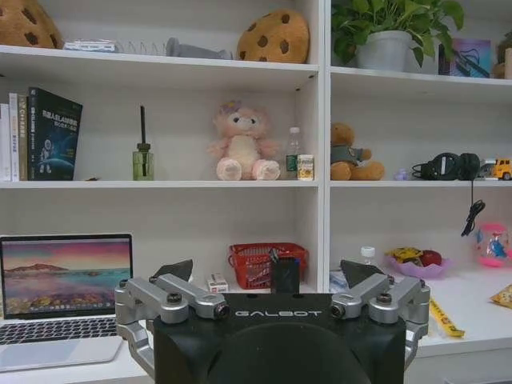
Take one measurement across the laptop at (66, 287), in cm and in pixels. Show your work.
Physical size ≈ 28.1 cm
Opposite edges: (66, 235), (66, 365)
Apparent size = 365 - 235 = 130 px
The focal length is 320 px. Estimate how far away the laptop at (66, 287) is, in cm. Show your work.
Distance from the camera = focal length · physical size / apparent size = 320 · 28.1 / 130 = 69.2 cm
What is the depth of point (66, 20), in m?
1.019
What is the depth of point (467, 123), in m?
1.306
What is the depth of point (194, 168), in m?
1.120
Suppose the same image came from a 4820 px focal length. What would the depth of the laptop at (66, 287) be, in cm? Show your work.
Distance from the camera = focal length · physical size / apparent size = 4820 · 28.1 / 130 = 1041.9 cm
